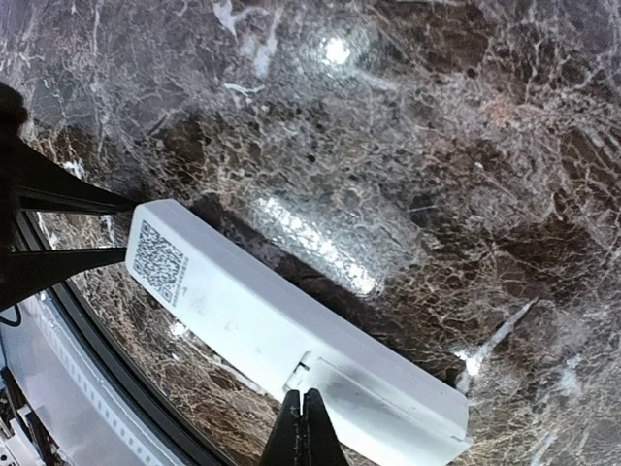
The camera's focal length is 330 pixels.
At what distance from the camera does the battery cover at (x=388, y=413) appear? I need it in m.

0.091 m

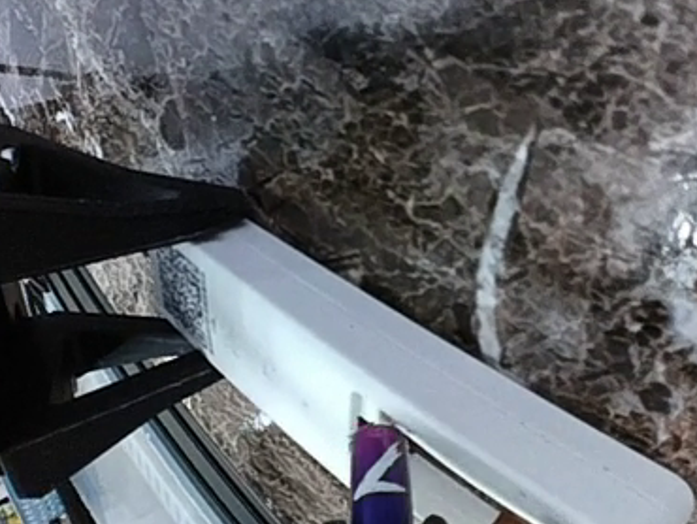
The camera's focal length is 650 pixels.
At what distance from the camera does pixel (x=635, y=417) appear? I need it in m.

0.096 m

